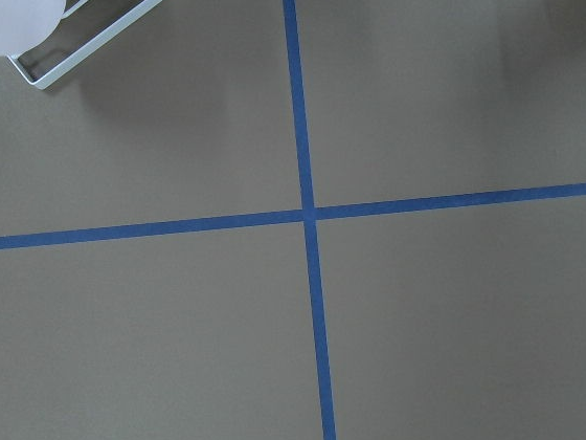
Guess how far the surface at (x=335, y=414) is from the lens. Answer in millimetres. Approx. 390 mm.
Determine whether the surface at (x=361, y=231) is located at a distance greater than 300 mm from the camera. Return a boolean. True
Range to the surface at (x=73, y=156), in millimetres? Approx. 392 mm.
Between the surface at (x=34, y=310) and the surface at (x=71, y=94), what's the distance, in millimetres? Approx. 175 mm.
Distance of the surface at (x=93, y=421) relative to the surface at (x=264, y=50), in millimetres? Approx. 328 mm.
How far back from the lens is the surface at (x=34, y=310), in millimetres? Approx. 388 mm.
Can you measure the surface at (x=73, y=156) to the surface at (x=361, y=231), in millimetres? Approx. 239 mm.
